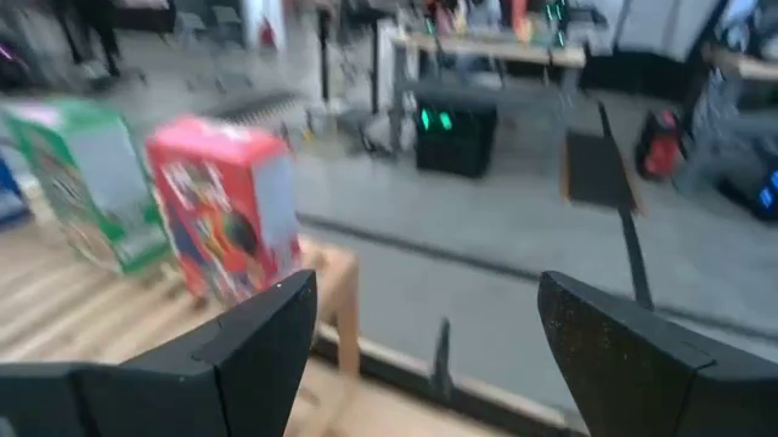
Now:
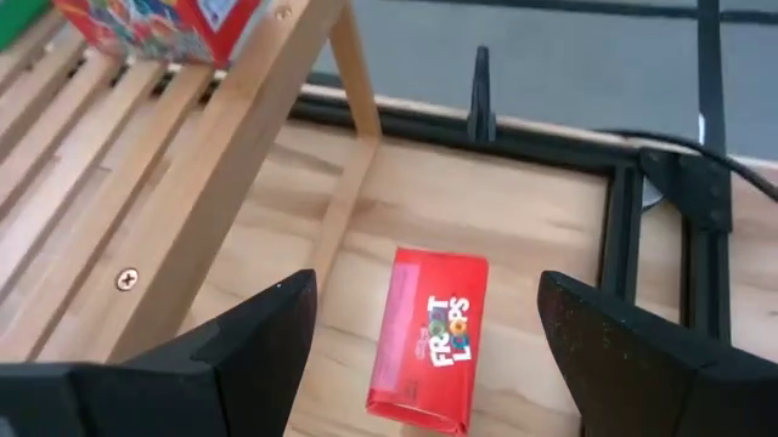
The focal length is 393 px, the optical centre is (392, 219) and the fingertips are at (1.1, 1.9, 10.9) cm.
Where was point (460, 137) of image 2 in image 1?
[421, 387]
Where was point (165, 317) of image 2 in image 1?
out of view
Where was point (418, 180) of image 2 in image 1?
[382, 421]
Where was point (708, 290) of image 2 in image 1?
out of view
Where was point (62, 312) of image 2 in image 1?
out of view
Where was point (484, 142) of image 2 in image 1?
[440, 397]
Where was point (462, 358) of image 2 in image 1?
out of view
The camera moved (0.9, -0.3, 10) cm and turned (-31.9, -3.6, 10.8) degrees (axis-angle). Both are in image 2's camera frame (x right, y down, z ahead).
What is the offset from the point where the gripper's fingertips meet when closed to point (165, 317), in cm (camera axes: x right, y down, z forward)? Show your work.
Same point in image 1: out of view, so can't triangulate
Depth by eye ≈ 15.7 cm
Right of the camera ≈ -9.2 cm
Down from the camera ≈ 4.0 cm
Offset = (right, down, depth) - fingertips = (-9.2, 4.0, 15.7) - (1.1, 1.9, 10.9) = (-10.3, 2.1, 4.8) cm
Between the fingers? no
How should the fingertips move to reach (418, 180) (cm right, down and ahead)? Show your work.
Same point in image 1: (382, 421)
Lens distortion: small
Without the rotation = (382, 421) rotated by (31.9, 3.6, -10.8) degrees = (421, 184)
Disparity in y = 184 - 180 = 4 px, too small to triangulate
Depth by eye ≈ 35.0 cm
Right of the camera = (x - centre x) · depth / focal length = (418 - 392) · 35.0 / 393 = 2.3 cm
Down from the camera = (y - centre y) · depth / focal length = (180 - 219) · 35.0 / 393 = -3.5 cm
Offset = (right, down, depth) - fingertips = (2.3, -3.5, 35.0) - (1.1, 1.9, 10.9) = (1.2, -5.4, 24.1) cm
Between the fingers? no
